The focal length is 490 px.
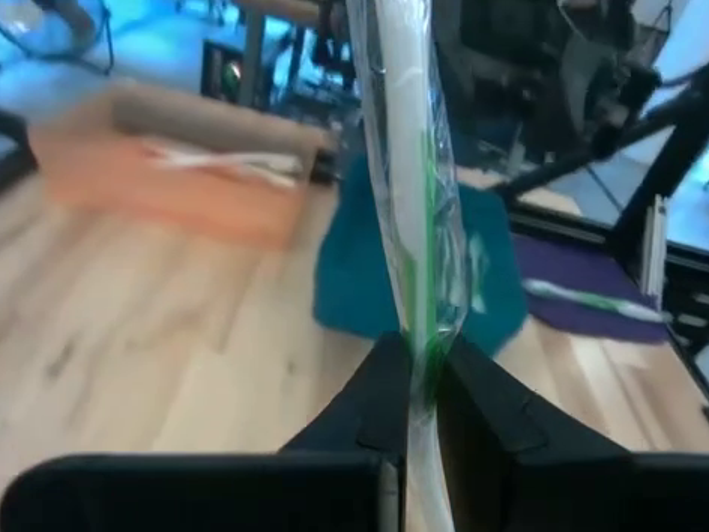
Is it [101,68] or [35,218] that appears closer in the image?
[35,218]

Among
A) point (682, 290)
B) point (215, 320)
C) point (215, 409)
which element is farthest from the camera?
point (682, 290)

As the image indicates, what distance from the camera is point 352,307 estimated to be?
411 millimetres

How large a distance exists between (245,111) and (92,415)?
18.24 inches

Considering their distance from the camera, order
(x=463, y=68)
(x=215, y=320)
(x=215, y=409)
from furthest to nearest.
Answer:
1. (x=215, y=320)
2. (x=215, y=409)
3. (x=463, y=68)

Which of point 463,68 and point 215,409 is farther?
point 215,409

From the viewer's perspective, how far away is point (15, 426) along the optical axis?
0.986 ft

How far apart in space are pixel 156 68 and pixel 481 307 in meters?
3.19

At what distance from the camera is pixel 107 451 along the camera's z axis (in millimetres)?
300

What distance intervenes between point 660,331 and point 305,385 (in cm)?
43.8

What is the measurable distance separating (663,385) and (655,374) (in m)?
0.02

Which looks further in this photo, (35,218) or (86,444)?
(35,218)

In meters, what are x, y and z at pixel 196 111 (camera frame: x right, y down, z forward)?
(-0.200, -0.195, 0.629)

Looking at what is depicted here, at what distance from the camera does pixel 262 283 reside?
0.46 m

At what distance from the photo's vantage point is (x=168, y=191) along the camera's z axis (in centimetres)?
47.9

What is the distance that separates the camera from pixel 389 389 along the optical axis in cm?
7.5

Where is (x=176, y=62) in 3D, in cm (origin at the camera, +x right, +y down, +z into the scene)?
(-116.9, -134.2, 327.1)

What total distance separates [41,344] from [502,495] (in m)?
0.38

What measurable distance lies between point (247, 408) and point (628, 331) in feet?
1.43

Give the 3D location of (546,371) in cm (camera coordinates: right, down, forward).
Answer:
(18.3, 10.1, 45.4)

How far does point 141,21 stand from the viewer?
12.493 ft

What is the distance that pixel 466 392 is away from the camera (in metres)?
0.07

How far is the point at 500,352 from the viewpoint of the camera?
18.15 inches
